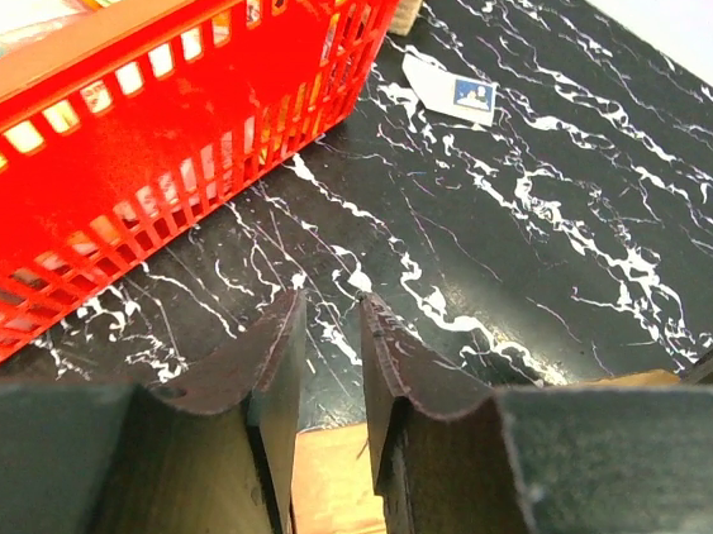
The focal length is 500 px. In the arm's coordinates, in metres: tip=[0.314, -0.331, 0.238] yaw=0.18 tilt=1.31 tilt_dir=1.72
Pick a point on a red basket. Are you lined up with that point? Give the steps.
Red basket: at (33, 234)
Where the gripper would land if lowered vertically: (300, 401)
Gap right in the image ≈ -0.138 m
Gap up in the image ≈ 0.057 m
Image right, in the arm's axes = (cos(yaw), sin(yaw)) = (cos(0.18), sin(0.18)) = (0.984, 0.179)
Image up, in the arm's axes = (-sin(yaw), cos(yaw)) = (-0.179, 0.984)
Move = gap right × image right + gap up × image up = -0.138 × (0.984, 0.179) + 0.057 × (-0.179, 0.984) = (-0.146, 0.031) m
New position = tip + move = (0.314, -0.331) + (-0.146, 0.031) = (0.168, -0.300) m
Distance to move = √((-0.146)² + 0.031²) = 0.149 m
Lined up (within 0.02 m)? 0.149 ≥ 0.02, so no
